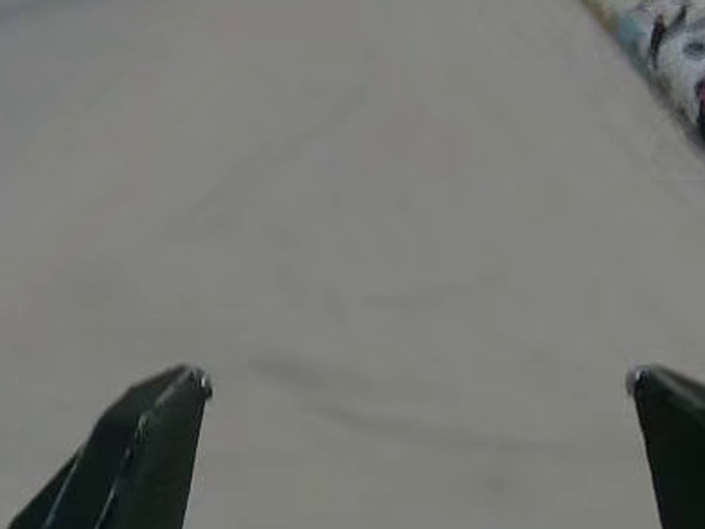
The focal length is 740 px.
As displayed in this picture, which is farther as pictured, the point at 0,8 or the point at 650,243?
the point at 0,8

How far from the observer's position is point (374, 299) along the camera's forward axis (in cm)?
55.3

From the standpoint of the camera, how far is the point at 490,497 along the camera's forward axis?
0.442 metres

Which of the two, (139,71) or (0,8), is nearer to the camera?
(139,71)

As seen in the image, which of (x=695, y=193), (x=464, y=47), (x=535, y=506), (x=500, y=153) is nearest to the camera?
(x=535, y=506)

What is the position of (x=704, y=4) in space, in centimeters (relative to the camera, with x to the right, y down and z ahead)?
(31.7, -23.4, 65.4)

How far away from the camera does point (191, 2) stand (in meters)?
0.890

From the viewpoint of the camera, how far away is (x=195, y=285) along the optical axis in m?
0.589

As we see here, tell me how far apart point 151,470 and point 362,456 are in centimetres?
39.8

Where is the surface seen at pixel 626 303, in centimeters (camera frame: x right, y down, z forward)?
(19.5, 2.8, 51.8)

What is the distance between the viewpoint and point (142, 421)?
0.087 m

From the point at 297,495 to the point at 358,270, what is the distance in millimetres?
185

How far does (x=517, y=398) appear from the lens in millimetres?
482

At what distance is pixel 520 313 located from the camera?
1.724ft

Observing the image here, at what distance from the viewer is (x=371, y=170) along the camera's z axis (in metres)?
0.658

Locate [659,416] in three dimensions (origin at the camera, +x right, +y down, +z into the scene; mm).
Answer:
(44, 22, 104)

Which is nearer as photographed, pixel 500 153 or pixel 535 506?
pixel 535 506

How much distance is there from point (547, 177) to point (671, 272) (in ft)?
0.443

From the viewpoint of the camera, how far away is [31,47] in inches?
34.41

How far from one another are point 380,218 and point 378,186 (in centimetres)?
4.1

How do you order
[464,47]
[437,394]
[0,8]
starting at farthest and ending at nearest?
1. [0,8]
2. [464,47]
3. [437,394]

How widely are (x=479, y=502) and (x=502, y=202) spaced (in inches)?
10.16

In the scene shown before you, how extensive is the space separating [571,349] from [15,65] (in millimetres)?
705
